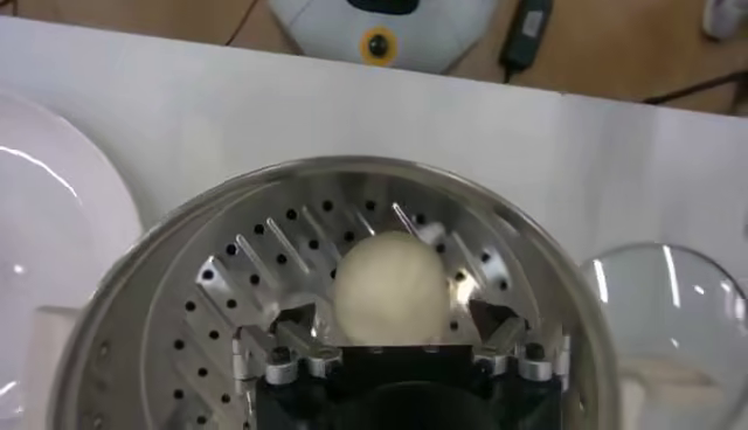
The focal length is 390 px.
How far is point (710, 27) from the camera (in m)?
1.175
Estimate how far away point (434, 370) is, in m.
0.150
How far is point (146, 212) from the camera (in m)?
0.385
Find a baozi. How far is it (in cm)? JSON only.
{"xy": [392, 281], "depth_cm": 21.9}
